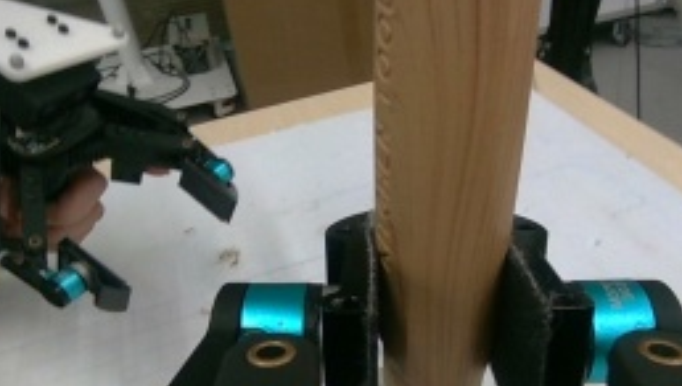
**Question:** Could you estimate how much farther point (667,120) is from the camera than point (559,109), in centimeters? Reply in plain English.
**Answer:** The depth gap between point (559,109) and the farther point (667,120) is 123.5 centimetres.

**Question:** Give the 3D distance separating point (580,54) and point (559,109). I need it in centimeters. Reply in plain English.
**Answer:** In the real scene, point (580,54) and point (559,109) are separated by 94.8 centimetres, point to point.

**Question:** How much deeper does point (107,77) sit in the image than point (590,350), in centimeters? Reply in plain English.
**Answer:** Relative to point (590,350), point (107,77) is further back by 220.5 centimetres.

**Question:** Order point (580,54) and point (273,233) by distance to the camera: which is closest? Reply in plain English.
**Answer:** Of point (580,54) and point (273,233), the camera is closer to point (273,233).

**Question:** Can you estimate how far point (590,350) is from point (667,120), in centimeters? Reply in plain English.
**Answer:** In the real scene, point (667,120) and point (590,350) are separated by 200.0 centimetres, point to point.

**Question:** Is point (601,244) less than 23 centimetres from the camera? Reply YES or NO.
**Answer:** NO

